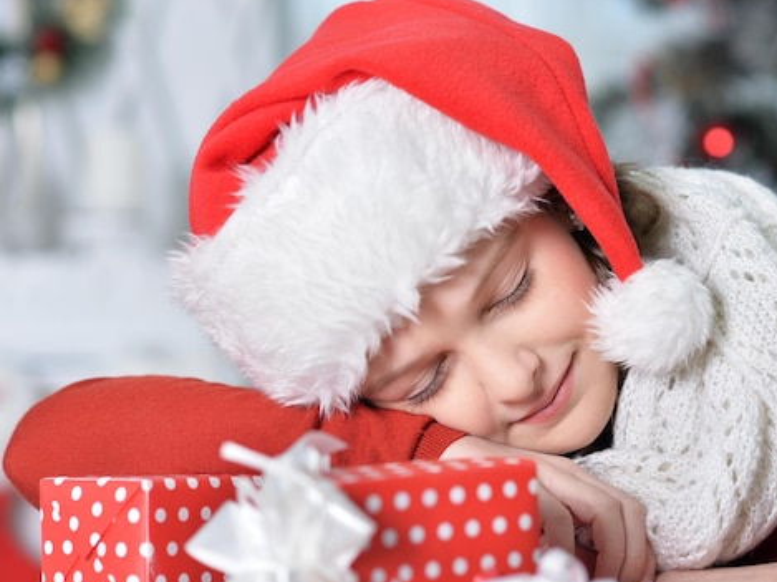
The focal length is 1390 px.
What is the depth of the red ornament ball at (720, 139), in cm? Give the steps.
Opposite edges: (719, 124), (719, 160)
Physical size ~ 6.6 cm
Size in the image = 160 - 124 = 36 px
Depth = focal length * physical size / size in the image = 1390 * 6.6 / 36 = 254.8 cm
